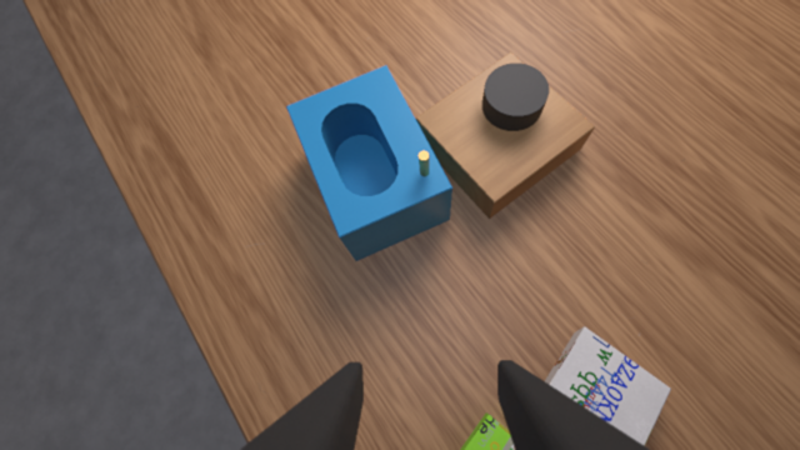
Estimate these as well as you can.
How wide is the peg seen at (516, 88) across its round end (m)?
Approximately 0.032 m
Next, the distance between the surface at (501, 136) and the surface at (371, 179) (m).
Approximately 0.071 m
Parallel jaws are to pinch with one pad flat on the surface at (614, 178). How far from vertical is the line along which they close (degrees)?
Approximately 0°
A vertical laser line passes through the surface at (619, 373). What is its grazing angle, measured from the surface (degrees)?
Approximately 79°
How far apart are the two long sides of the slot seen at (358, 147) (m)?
Approximately 0.028 m
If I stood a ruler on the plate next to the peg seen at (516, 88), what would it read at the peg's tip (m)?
Approximately 0.014 m
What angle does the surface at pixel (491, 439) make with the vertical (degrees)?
Approximately 90°
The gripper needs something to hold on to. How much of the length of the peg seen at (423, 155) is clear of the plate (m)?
Approximately 0.016 m
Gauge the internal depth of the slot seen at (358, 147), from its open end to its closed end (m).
Approximately 0.030 m
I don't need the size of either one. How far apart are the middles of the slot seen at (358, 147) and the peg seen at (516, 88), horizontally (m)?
Approximately 0.084 m
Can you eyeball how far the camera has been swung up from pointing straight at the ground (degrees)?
Approximately 20°
